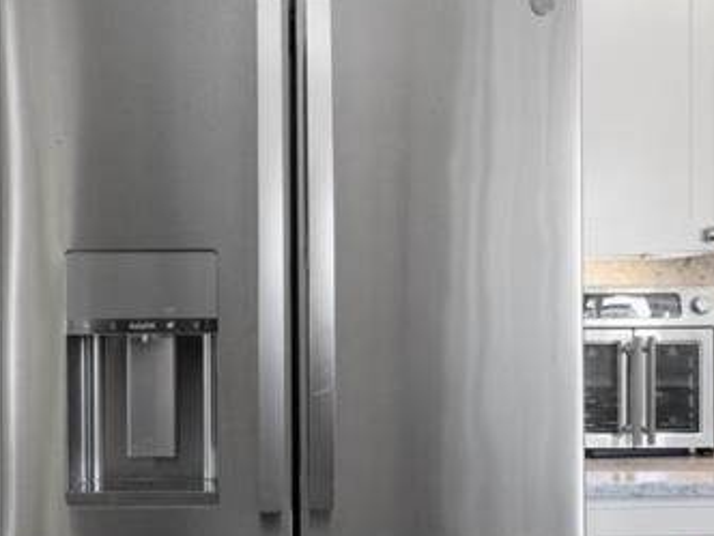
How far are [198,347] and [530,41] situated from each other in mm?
688

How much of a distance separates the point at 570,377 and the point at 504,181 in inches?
12.5

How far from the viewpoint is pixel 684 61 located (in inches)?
90.3

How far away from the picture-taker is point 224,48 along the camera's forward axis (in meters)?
1.53

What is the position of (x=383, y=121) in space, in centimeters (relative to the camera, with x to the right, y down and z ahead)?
(4, -22, 155)

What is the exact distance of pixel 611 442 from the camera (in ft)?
7.25

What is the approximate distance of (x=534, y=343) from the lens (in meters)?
1.57

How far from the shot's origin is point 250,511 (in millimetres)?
1506

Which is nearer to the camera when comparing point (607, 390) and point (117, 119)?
point (117, 119)

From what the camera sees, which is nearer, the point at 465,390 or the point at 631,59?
the point at 465,390

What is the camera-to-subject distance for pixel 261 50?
153 centimetres

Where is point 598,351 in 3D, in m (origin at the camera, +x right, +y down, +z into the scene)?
(0.52, 0.18, 2.23)

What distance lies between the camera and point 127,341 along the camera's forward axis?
155cm

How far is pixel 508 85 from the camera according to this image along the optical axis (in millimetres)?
1576

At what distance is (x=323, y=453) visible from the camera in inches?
59.4

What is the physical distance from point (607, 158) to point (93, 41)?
1205 millimetres

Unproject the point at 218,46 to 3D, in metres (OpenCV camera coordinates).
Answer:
(-0.21, -0.33, 1.53)

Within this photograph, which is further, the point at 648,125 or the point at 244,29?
the point at 648,125

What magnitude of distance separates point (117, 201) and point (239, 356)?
11.6 inches

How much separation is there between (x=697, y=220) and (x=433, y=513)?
1.08 metres

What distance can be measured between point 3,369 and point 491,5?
918mm
